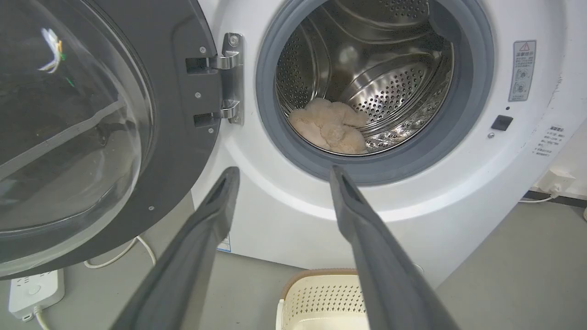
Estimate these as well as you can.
- depth check: the surface at column 334, row 314 vs the surface at column 483, row 190, which is farther
= surface at column 334, row 314
- What depth would a depth sensor at the camera report for the surface at column 267, row 188? (in cm) Number only.
= 44.8
- The surface at column 501, row 137 and the surface at column 97, row 35: which one is nearer to the camera?
= surface at column 97, row 35
- distance from camera to the surface at column 354, row 76? (in cm) Number only.
= 65.2
- Quick check: how far is the surface at column 483, row 190 from the surface at column 58, row 246? (in cm) Number only.
= 58.6
- What's the depth of the surface at column 58, row 246 in this frame? (in cm) Number only.
= 22.5
